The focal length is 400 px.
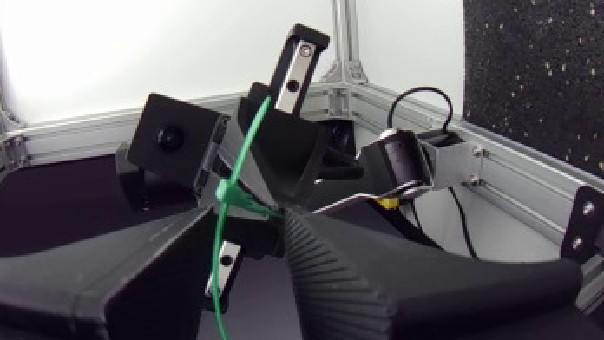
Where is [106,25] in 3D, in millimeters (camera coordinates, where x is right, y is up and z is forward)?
(-373, 272, 653)

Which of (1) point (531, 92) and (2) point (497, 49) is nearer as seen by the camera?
(1) point (531, 92)

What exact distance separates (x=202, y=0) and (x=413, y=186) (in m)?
0.533

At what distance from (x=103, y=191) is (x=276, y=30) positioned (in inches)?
102.27

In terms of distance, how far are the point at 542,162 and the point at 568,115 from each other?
2.45 inches

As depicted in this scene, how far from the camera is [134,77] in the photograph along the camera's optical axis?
71.1 cm

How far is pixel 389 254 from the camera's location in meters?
0.068

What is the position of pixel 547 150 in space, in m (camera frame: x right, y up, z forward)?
(0.279, 0.012, 0.385)

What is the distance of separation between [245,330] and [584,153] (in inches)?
60.48

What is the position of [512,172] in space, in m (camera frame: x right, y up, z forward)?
(0.249, -0.011, 0.419)

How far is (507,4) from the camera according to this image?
385 mm

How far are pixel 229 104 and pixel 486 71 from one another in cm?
49.5

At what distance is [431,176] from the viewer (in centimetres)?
48.3

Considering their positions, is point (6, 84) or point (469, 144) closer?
point (469, 144)

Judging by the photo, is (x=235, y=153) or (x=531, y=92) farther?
(x=531, y=92)

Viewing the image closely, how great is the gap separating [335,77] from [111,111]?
1.546ft

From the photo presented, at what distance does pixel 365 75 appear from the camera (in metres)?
0.805

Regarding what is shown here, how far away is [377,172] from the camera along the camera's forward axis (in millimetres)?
484

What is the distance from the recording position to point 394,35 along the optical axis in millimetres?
659

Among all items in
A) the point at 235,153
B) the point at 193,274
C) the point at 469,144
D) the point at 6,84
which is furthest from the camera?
the point at 6,84

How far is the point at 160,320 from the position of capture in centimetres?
6.2

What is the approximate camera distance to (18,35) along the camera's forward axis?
1.942 ft

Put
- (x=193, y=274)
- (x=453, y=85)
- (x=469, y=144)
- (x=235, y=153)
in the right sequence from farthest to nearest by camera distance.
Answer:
(x=453, y=85) > (x=469, y=144) > (x=235, y=153) > (x=193, y=274)
